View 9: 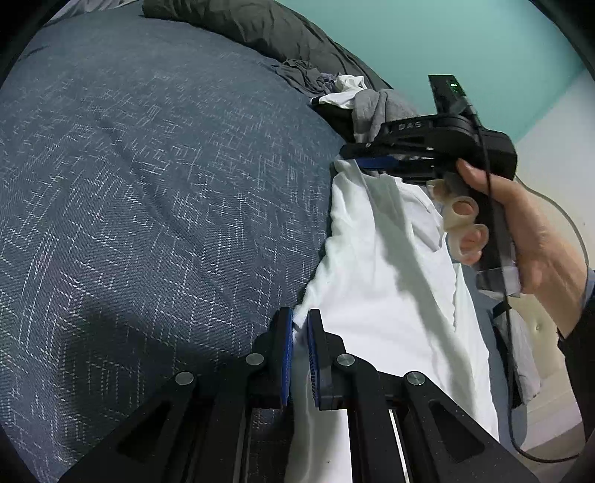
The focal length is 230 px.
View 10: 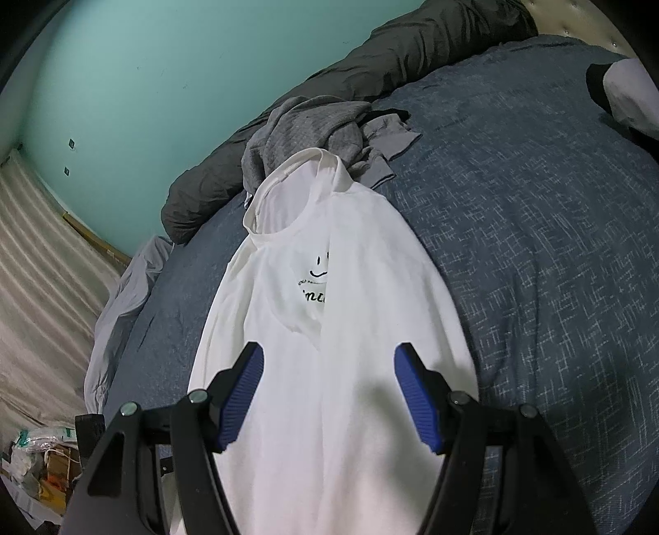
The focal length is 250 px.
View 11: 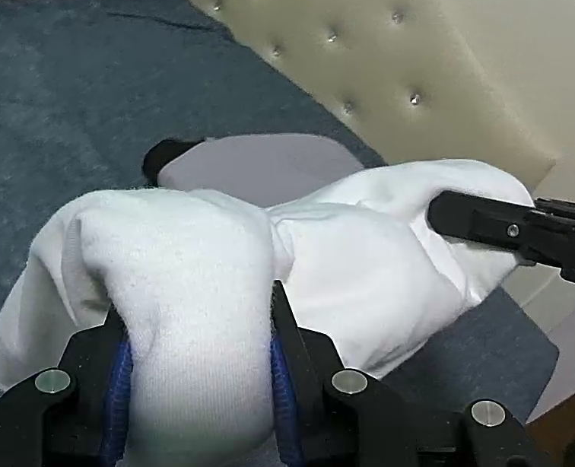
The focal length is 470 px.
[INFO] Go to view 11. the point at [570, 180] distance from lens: 62.2 cm
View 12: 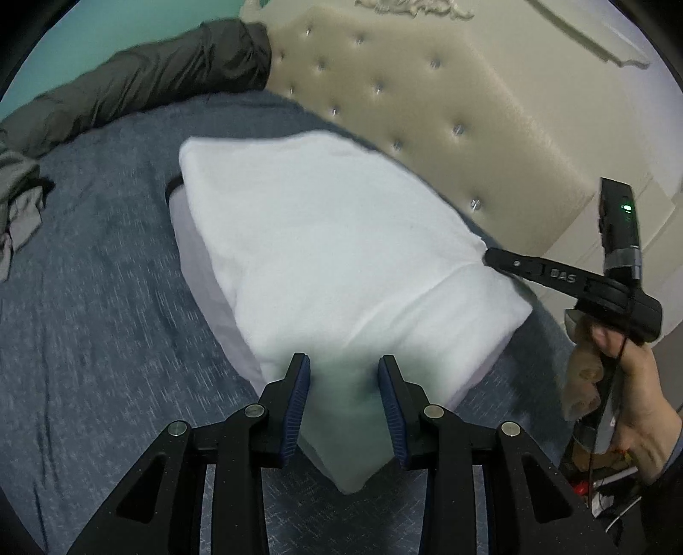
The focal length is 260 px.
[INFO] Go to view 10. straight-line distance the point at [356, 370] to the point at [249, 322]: 18.5 cm
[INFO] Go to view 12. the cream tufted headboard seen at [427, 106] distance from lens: 39.2 cm
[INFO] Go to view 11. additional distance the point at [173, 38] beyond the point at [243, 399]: 74.8 cm
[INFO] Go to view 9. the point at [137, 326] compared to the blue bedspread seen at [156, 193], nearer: the point at [137, 326]
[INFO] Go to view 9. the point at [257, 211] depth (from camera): 14.1 cm
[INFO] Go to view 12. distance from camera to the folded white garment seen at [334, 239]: 15.9 cm
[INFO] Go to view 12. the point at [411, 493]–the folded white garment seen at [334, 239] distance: 21.0 cm
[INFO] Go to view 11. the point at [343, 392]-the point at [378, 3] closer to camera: the point at [343, 392]
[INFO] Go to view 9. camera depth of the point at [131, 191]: 8.8 cm
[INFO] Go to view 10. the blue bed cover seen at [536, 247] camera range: 14.9 cm
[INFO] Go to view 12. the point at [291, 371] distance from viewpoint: 9.8 cm
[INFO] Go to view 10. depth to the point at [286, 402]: 20.3 cm
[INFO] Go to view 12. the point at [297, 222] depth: 16.4 cm
